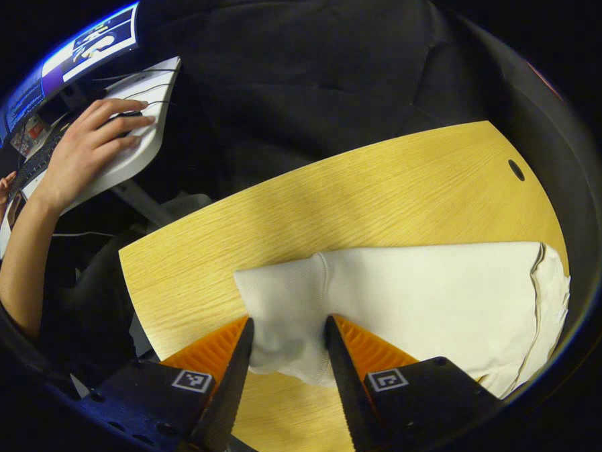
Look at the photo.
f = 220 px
<question>Which of the surface at column 155, row 336 and the surface at column 129, row 149 is at the front, depth-wise?</question>
<answer>Closer: the surface at column 155, row 336</answer>
<question>Give the depth of the surface at column 247, row 140 relative to the camera.</question>
<answer>Around 30 in.</answer>
<question>Tell me the distance from the viewpoint to the surface at column 399, row 276.</question>
<answer>About 6 in.</answer>
<question>Camera-to-surface at column 292, row 324 range?</question>
<answer>Roughly 5 in.</answer>
<question>How far is the surface at column 400, row 250 from me, looking through this camera?</question>
<answer>Roughly 6 in.</answer>
<question>How far is the surface at column 213, row 124 from where the picture was taken?</question>
<answer>It's 26 in away.</answer>
